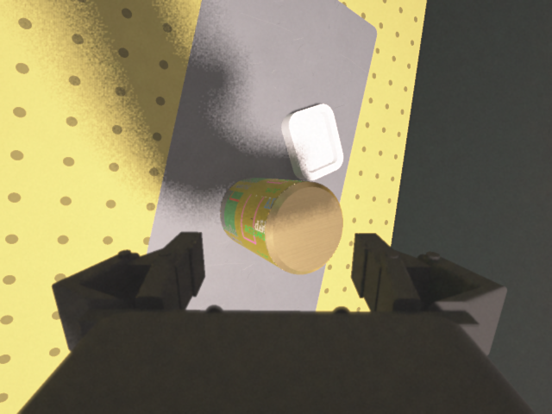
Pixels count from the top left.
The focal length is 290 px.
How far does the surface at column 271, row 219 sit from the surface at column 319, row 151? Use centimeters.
16.5
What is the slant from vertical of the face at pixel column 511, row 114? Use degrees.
0
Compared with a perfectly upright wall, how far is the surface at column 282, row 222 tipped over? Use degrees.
90
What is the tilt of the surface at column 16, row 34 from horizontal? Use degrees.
0
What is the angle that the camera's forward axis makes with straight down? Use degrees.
30
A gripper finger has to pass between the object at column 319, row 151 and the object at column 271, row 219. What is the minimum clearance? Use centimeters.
3.2
